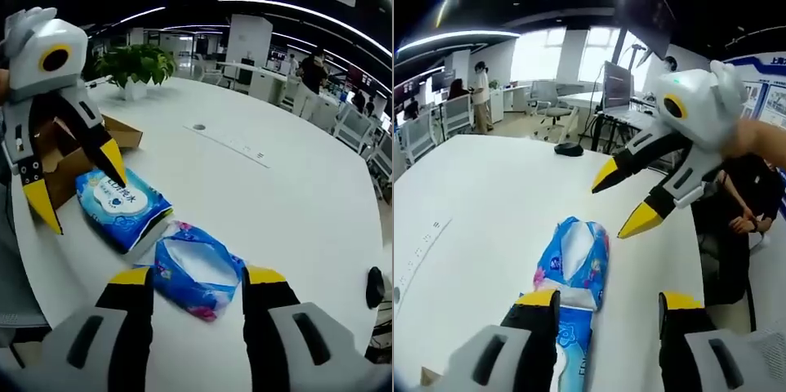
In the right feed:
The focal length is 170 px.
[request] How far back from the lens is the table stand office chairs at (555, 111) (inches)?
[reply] Looks like 94.0 in.
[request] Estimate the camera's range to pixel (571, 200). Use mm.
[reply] It's about 397 mm away.
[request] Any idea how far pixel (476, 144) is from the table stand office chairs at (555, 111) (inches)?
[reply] Best guess: 81.7 in.
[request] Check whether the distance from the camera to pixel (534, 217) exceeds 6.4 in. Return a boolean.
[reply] true
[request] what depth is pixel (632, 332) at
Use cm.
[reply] 18.8 cm.
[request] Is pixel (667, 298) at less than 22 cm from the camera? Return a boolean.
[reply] true
